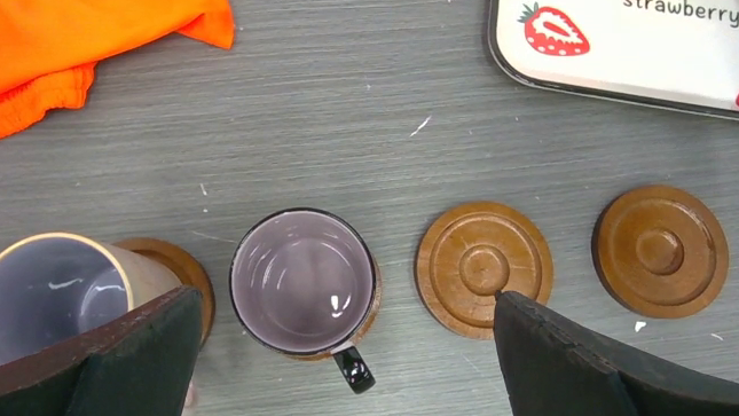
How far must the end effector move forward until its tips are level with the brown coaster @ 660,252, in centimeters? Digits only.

16.7

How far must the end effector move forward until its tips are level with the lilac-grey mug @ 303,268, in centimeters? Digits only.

14.4

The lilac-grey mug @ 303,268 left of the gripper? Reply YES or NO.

YES

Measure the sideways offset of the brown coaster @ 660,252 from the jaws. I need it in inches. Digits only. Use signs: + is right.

+9.9

